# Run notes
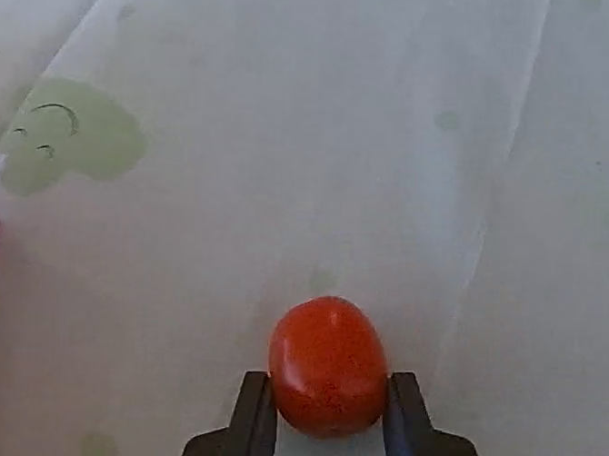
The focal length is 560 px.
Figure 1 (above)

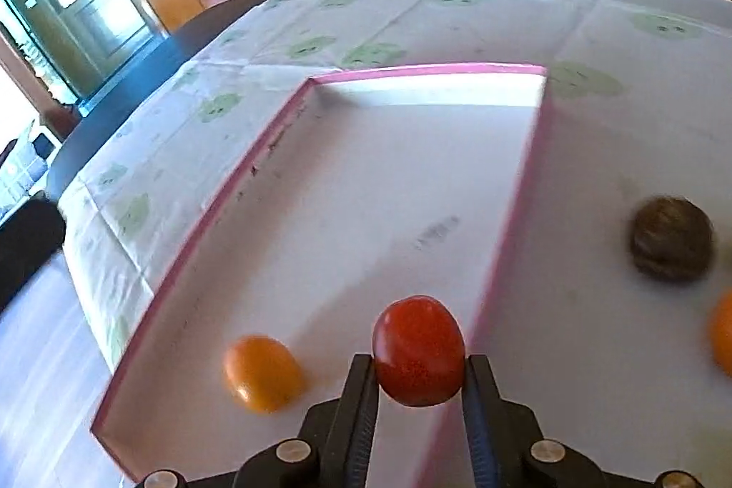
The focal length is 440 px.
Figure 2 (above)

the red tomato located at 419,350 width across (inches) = 1.0
